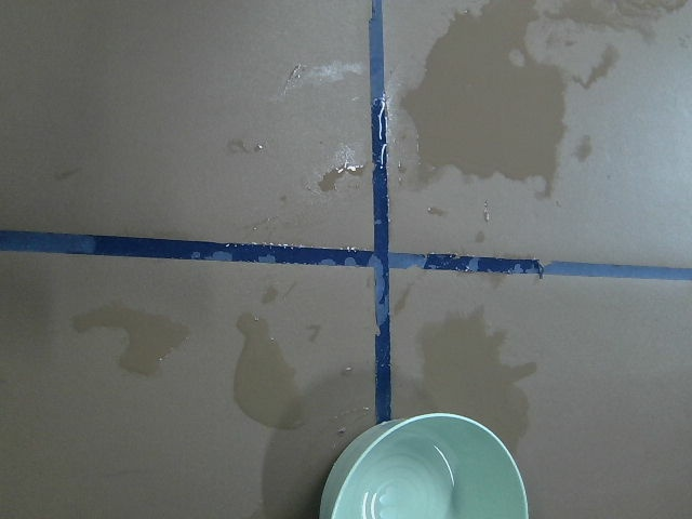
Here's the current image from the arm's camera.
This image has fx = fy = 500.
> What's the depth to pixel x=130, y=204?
It's roughly 25.9 cm from the lens.
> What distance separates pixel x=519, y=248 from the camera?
Approximately 35.2 cm.
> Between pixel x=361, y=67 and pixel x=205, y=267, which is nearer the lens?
Pixel x=205, y=267 sits closer.
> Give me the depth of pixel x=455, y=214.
It's roughly 33.5 cm from the lens.
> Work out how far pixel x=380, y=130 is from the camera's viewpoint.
31.9 cm.
